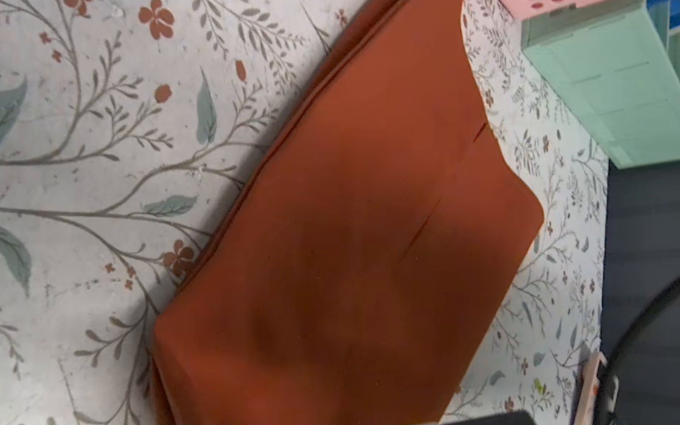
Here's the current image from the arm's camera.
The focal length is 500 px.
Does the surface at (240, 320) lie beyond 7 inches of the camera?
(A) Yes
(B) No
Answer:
A
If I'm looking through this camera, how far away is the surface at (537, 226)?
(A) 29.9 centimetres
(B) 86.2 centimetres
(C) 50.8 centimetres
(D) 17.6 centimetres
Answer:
C
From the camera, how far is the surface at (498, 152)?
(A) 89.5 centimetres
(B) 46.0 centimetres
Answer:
B
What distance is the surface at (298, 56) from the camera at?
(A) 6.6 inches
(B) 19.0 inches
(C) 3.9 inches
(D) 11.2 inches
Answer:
D
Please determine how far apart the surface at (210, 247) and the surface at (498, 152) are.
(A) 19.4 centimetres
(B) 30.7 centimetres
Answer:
B
